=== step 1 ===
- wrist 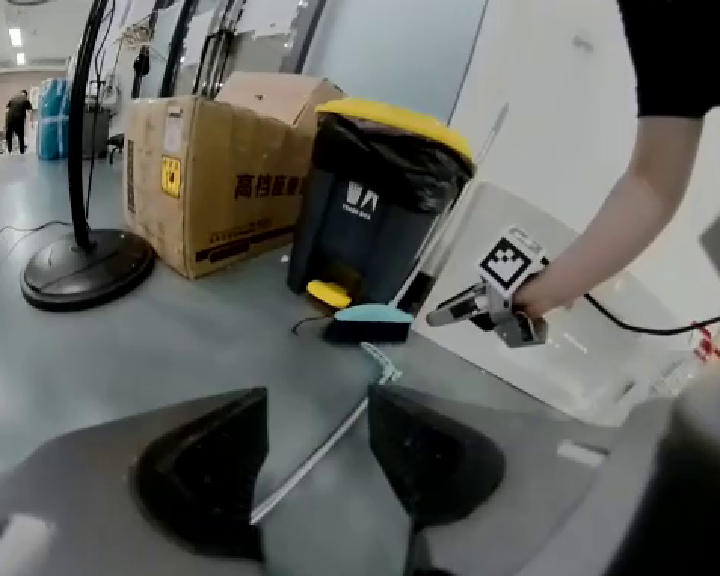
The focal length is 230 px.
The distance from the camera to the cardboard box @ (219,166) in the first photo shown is 454 mm.
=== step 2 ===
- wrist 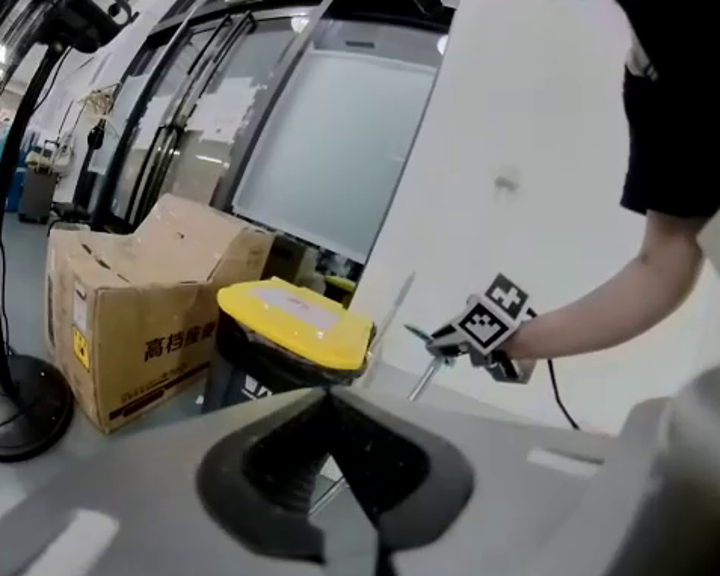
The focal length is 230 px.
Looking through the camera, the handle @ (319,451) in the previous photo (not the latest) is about 334 mm away.
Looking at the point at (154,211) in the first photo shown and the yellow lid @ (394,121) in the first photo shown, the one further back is the point at (154,211) in the first photo shown.
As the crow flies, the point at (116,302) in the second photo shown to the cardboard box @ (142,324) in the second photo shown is 113 mm.
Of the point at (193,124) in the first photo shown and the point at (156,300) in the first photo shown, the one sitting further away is the point at (156,300) in the first photo shown.
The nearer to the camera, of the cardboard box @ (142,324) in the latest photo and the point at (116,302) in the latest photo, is the point at (116,302) in the latest photo.
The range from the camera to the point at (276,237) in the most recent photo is 1410 mm.
